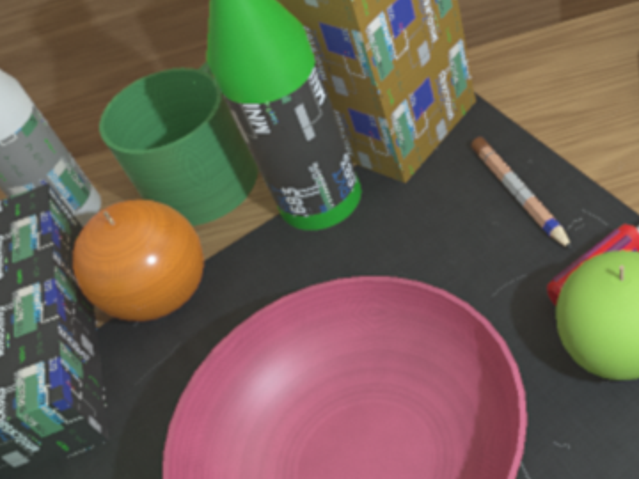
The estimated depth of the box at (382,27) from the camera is 530 mm.
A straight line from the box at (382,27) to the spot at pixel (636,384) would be 268 mm long.
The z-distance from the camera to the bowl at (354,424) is 488 mm.
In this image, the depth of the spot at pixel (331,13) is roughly 523 mm.
